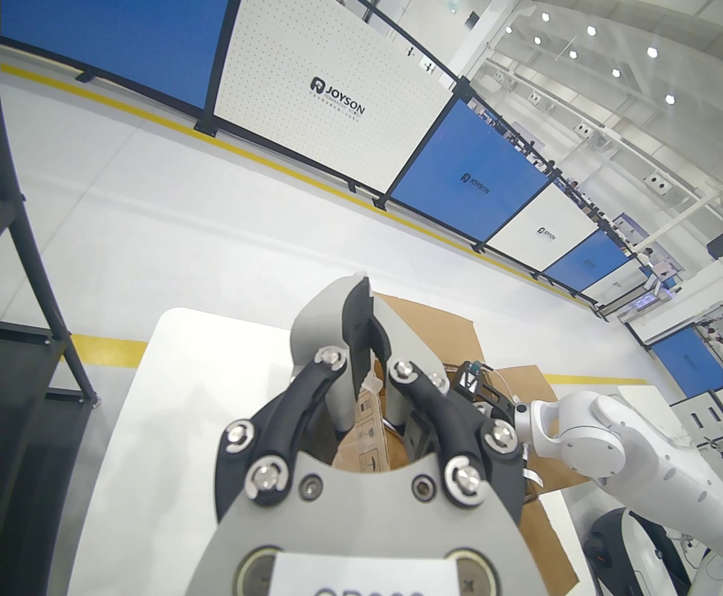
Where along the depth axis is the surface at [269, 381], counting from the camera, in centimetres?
47.6

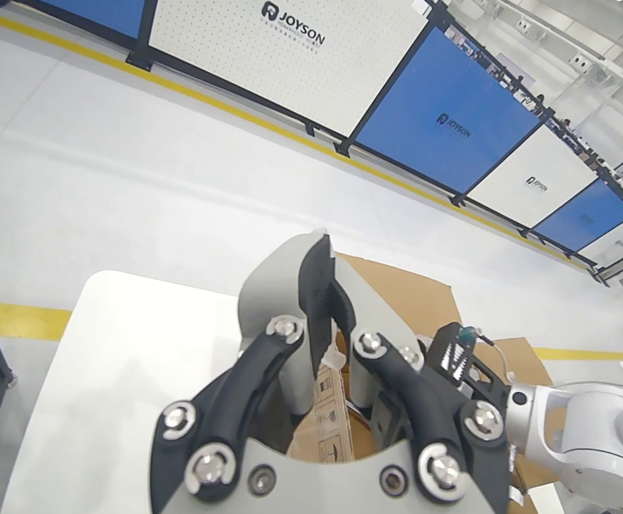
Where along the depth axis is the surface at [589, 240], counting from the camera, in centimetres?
393.7

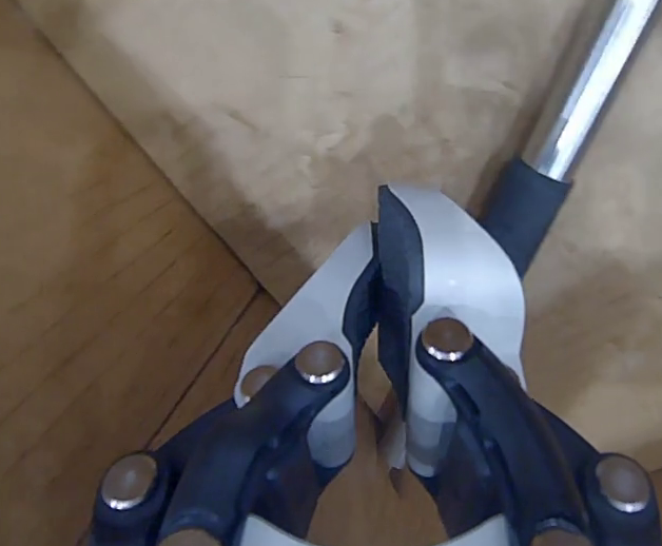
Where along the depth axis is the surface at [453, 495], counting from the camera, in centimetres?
8.7

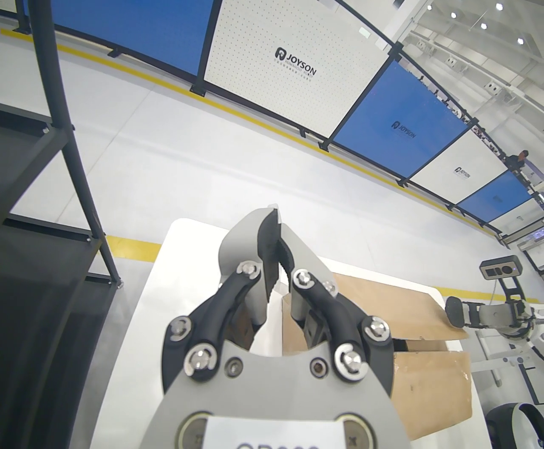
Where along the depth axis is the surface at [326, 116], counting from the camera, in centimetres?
214.3

